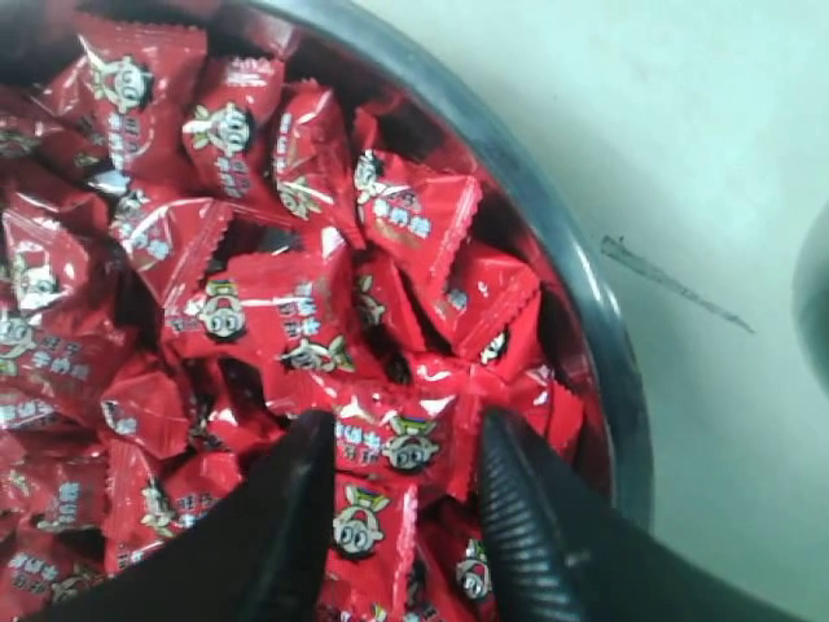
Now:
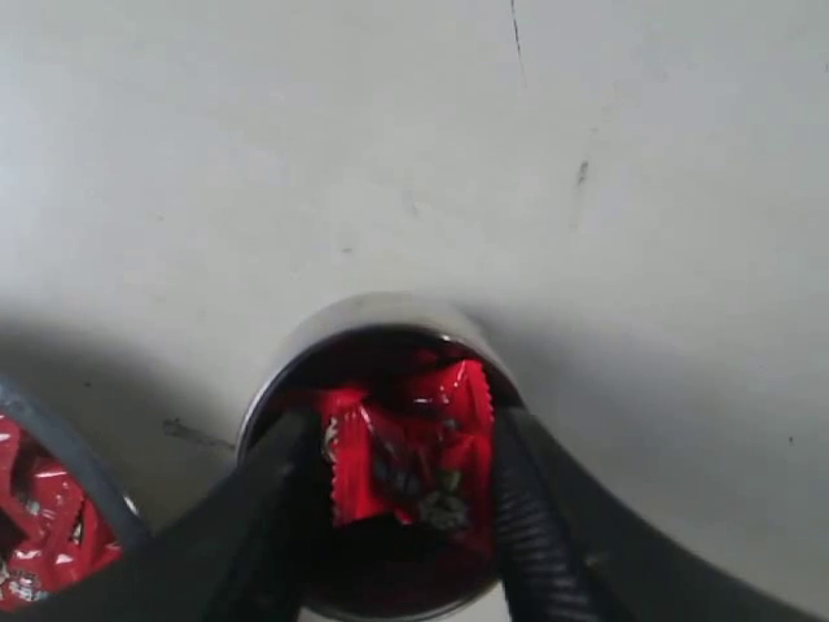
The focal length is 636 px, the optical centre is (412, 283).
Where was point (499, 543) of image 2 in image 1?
on the gripper
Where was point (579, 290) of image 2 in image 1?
out of view
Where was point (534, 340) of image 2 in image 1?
out of view
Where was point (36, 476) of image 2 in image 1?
[476, 260]
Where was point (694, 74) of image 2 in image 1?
out of view
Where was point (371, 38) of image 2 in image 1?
out of view
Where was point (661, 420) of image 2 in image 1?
out of view
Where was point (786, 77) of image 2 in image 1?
out of view
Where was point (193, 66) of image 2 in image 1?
out of view
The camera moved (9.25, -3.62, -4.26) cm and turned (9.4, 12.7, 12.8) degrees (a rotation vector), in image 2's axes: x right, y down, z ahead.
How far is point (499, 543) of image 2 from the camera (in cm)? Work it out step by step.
Same point in image 1: it moves with the camera, so can't triangulate
Depth: about 11.0 cm
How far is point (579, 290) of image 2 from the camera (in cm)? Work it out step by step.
Same point in image 1: out of view, so can't triangulate
Depth: about 21.6 cm
